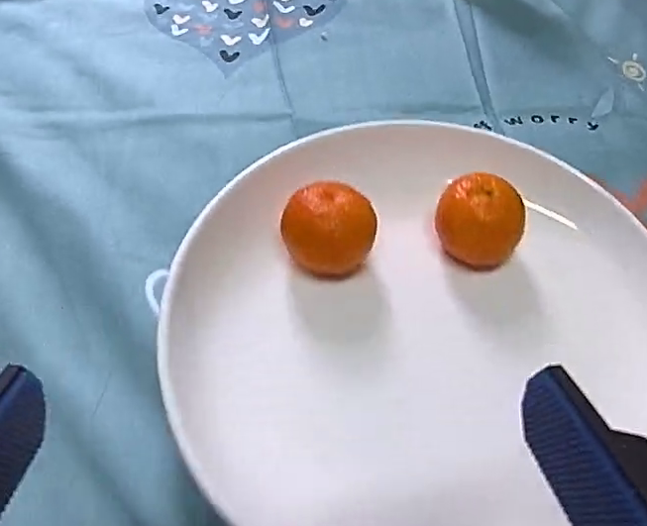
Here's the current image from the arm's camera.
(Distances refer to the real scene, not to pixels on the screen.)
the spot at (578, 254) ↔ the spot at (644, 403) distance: 92 mm
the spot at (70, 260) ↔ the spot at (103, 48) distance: 197 mm
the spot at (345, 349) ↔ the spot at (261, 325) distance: 39 mm
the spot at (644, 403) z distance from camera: 260 mm
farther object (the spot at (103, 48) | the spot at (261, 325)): The spot at (103, 48)
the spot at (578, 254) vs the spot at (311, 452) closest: The spot at (311, 452)
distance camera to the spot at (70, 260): 291 mm
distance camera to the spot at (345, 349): 274 mm
